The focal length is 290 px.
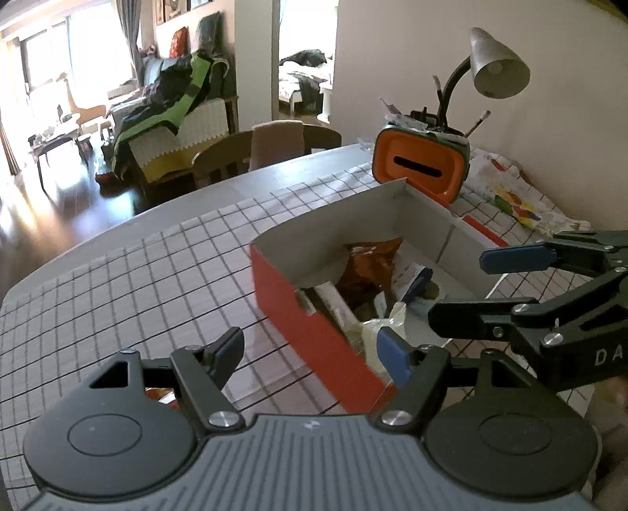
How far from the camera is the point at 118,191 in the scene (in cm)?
205.6

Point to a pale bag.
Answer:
(370, 334)

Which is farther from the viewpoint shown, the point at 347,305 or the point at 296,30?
the point at 296,30

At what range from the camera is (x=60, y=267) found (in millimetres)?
409

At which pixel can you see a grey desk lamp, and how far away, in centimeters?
(495, 67), 43.3 centimeters

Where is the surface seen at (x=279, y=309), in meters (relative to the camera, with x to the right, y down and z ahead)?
(-0.035, 0.053, 0.320)

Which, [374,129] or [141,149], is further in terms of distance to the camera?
[141,149]

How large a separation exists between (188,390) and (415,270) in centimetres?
35.2

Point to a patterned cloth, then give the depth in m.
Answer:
(510, 197), 0.603 m

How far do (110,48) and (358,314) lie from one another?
4.757m

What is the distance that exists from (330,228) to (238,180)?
0.315m

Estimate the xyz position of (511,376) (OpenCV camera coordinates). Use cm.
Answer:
(6.4, 3.7, 7.2)

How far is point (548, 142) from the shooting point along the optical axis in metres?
0.582

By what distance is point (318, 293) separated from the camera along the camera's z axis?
0.372 m

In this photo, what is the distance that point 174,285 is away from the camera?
0.403m

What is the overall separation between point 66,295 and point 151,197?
5.558 ft

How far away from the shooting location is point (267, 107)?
2.073 metres

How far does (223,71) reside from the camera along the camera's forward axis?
5.434ft

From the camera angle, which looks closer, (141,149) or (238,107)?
(141,149)

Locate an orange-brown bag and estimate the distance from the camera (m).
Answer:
[371, 267], 0.360 m

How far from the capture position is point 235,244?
0.469 meters
